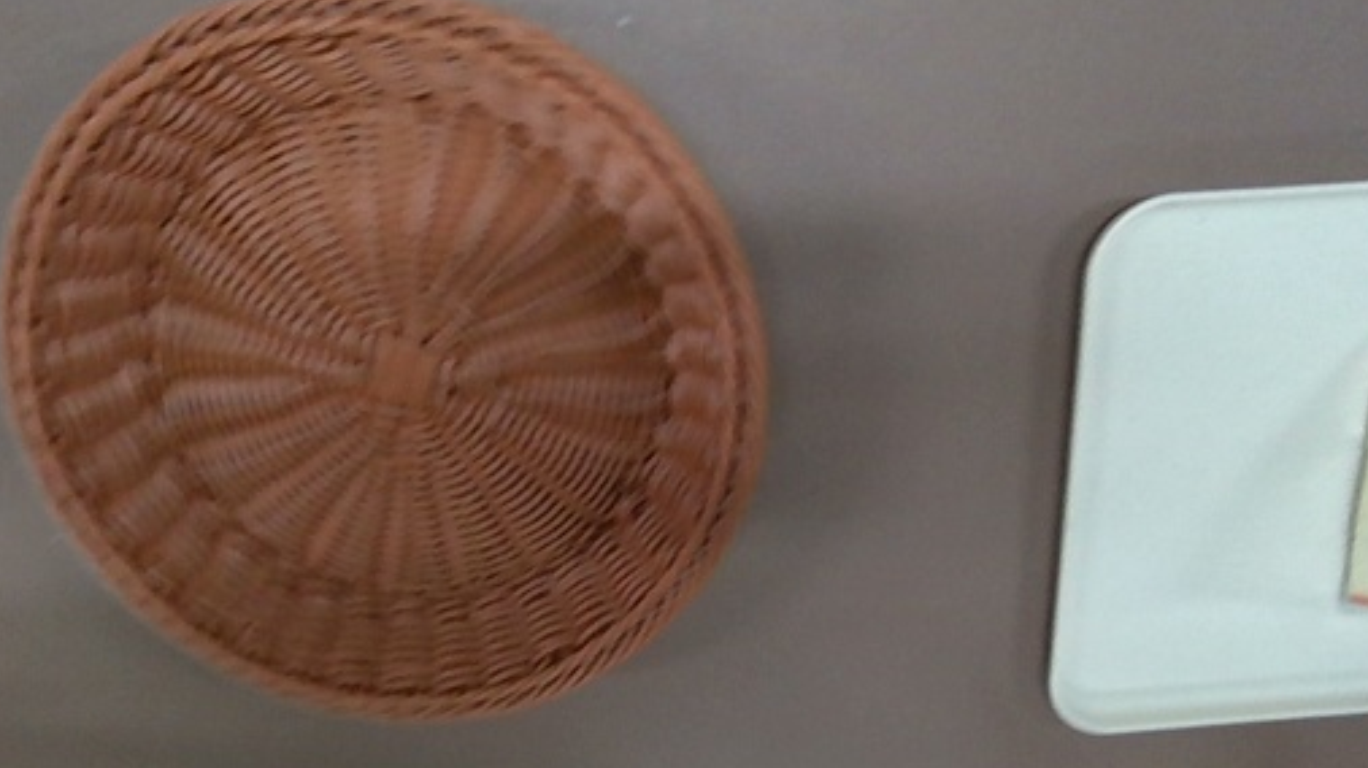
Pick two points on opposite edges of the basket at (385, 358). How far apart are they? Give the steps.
Physical size ≈ 28.7 cm
Opposite edges: (4, 351), (763, 351)
Apparent size = 763 - 4 = 759 px
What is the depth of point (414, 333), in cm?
43.7
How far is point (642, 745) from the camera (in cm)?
53.8
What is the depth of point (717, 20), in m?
0.406
